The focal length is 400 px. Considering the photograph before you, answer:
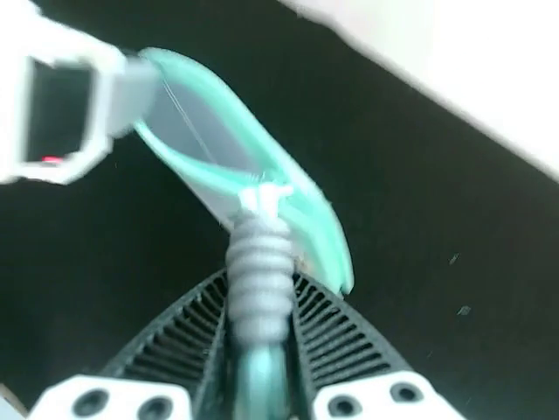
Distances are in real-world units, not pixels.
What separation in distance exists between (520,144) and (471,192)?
0.08m

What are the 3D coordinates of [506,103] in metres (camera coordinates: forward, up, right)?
(0.426, 0.109, 0.245)

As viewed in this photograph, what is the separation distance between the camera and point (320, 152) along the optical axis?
456 millimetres

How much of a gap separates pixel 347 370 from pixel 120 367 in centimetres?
4.8

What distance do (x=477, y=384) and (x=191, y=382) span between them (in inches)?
13.96

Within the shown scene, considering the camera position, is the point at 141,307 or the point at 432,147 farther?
the point at 432,147

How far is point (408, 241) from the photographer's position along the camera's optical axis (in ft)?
1.36

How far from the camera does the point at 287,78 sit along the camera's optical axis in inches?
19.78

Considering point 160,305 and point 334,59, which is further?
point 334,59

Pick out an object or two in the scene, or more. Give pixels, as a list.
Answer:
- white slider [262, 197]

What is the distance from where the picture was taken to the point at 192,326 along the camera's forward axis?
10.0 centimetres

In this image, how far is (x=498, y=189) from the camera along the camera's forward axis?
44.9 centimetres

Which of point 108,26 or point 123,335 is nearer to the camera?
point 123,335

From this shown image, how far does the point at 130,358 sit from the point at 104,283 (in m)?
0.31

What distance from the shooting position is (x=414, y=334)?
370mm

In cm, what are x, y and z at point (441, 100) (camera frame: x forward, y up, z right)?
(47.8, 12.6, 19.7)

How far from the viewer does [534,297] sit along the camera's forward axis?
0.40 metres

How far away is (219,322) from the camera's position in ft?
0.34
